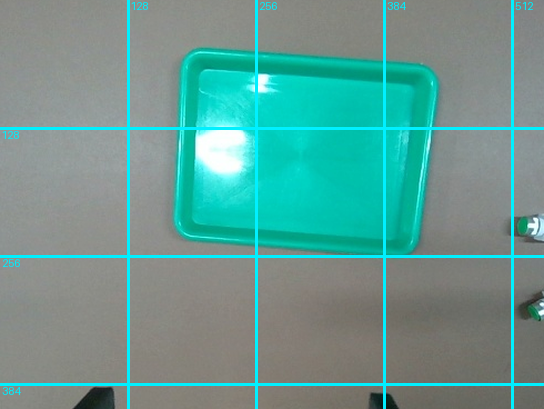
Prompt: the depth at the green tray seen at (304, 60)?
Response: It's 56cm away.

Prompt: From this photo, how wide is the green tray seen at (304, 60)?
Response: Just about 34cm.

